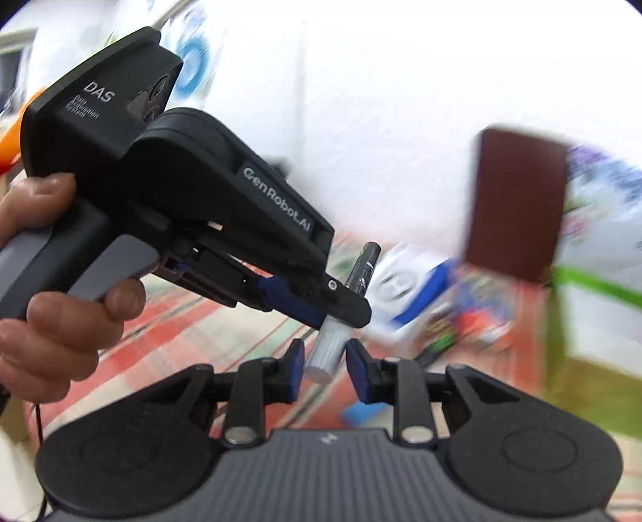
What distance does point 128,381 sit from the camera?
20.5 centimetres

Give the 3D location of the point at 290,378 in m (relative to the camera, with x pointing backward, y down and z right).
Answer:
(-0.090, 0.032, -0.012)

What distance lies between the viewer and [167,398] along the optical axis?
0.232ft

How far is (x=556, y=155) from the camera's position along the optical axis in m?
0.339

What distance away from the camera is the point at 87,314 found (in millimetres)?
79

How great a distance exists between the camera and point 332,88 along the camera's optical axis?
51.3 centimetres

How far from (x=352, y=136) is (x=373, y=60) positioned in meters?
0.162

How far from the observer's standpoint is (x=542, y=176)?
0.364m

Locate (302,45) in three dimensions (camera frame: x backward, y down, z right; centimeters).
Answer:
(-50.1, -49.7, -5.8)

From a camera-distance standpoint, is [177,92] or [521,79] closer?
[521,79]

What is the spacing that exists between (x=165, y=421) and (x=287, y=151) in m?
0.647

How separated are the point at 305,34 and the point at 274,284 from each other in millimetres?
615

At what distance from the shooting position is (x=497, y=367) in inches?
9.54

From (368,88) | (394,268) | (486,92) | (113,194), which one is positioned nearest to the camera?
(113,194)

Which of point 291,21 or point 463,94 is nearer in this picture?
point 463,94

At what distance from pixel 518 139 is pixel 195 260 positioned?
1.581ft

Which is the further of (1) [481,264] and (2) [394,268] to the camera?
(1) [481,264]

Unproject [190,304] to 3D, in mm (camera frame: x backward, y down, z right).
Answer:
(-325, 33, -163)

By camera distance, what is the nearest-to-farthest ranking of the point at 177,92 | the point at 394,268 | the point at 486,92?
the point at 394,268, the point at 486,92, the point at 177,92

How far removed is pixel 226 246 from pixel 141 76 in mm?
94

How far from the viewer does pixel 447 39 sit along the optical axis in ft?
1.199

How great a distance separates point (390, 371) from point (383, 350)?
180 mm

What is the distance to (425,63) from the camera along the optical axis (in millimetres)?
407
